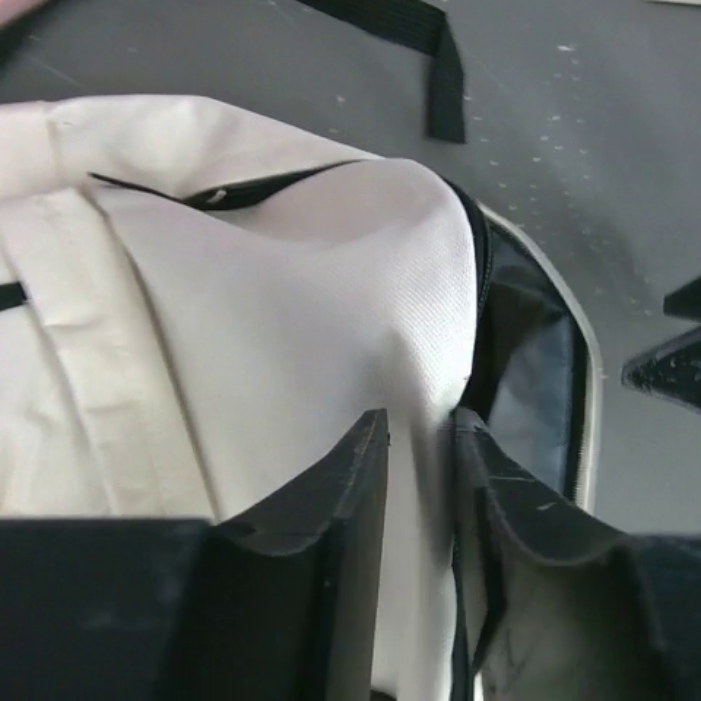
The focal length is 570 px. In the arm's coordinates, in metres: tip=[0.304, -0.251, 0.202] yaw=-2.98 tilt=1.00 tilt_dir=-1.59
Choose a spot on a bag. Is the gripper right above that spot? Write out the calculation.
Bag: pixel (189, 284)
Spot straight below the gripper: (418, 424)
Offset right in the image: about -0.070 m
Offset up in the image: about 0.055 m
Image right, in the arm's axes = (cos(yaw), sin(yaw)) = (cos(-2.98), sin(-2.98)) = (-0.987, -0.161)
Image up, in the arm's axes = (-sin(yaw), cos(yaw)) = (0.161, -0.987)
Move = offset right * image right + offset up * image up = -0.070 * (-0.987, -0.161) + 0.055 * (0.161, -0.987) = (0.078, -0.043) m
Goal = tip + move = (0.304, -0.251) + (0.078, -0.043) = (0.382, -0.294) m
Length of the move = sqrt(0.078^2 + (-0.043)^2) = 0.089 m
Lined up (within 0.02 m)? 0.089 >= 0.02, so no
